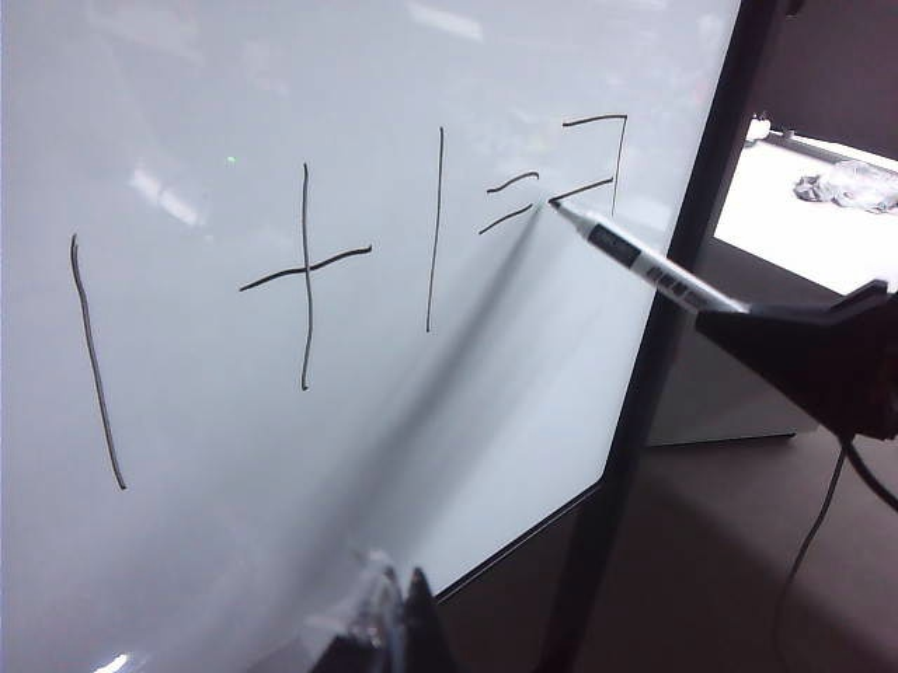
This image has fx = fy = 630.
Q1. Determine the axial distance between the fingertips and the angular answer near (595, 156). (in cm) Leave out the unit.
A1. 31.9

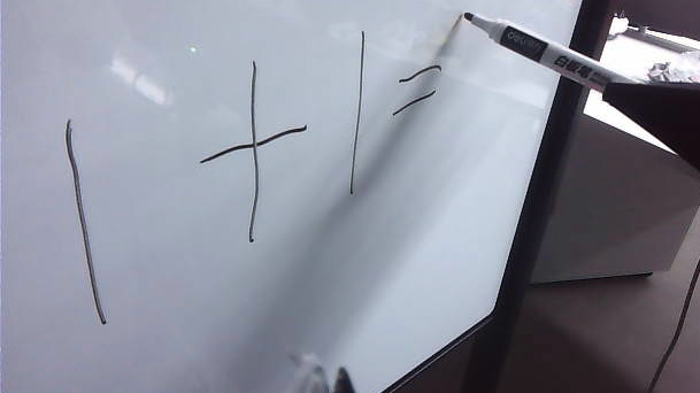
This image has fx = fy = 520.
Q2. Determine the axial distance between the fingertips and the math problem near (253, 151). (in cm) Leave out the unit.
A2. 18.6

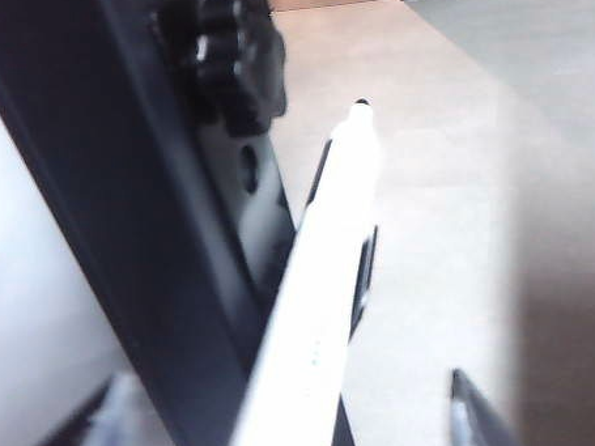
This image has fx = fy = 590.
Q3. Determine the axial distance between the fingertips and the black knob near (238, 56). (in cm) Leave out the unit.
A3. 1.7

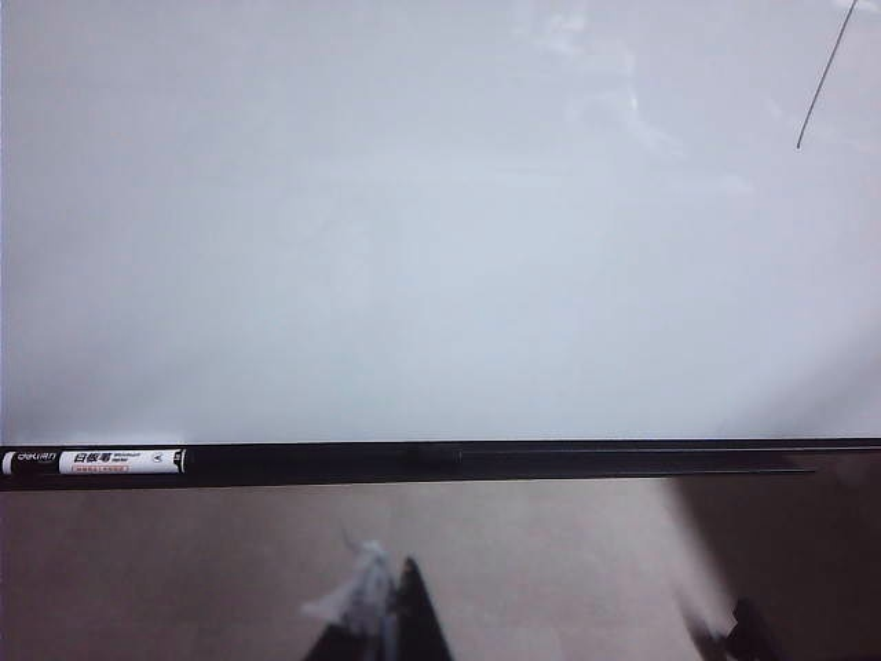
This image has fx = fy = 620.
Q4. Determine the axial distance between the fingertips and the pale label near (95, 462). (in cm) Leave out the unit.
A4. 24.6

